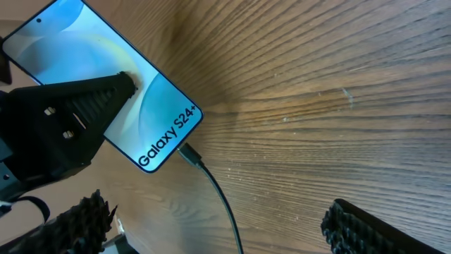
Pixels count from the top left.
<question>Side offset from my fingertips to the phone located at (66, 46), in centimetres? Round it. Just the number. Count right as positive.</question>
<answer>-13</answer>
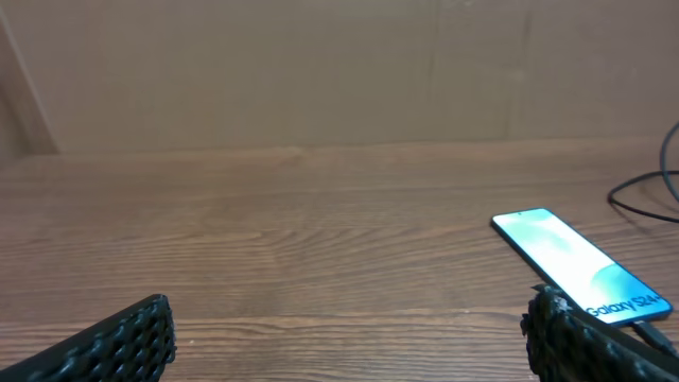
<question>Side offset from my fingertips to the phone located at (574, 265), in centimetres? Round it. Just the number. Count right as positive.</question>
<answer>23</answer>
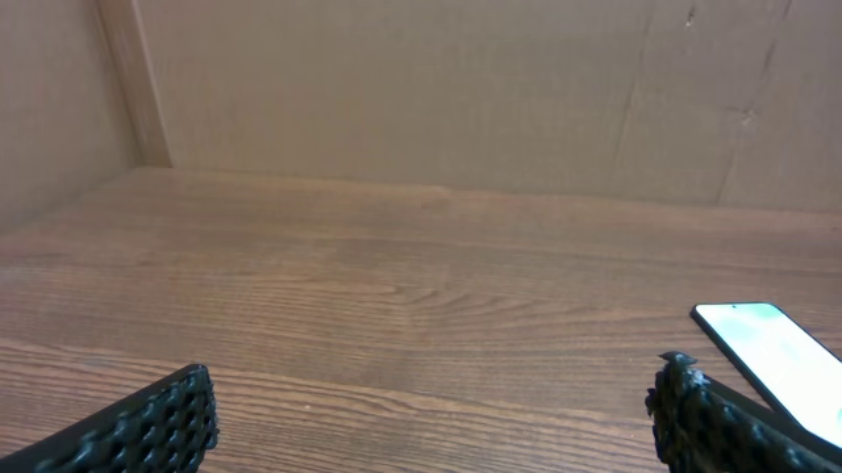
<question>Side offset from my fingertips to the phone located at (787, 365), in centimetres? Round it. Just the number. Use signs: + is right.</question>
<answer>27</answer>
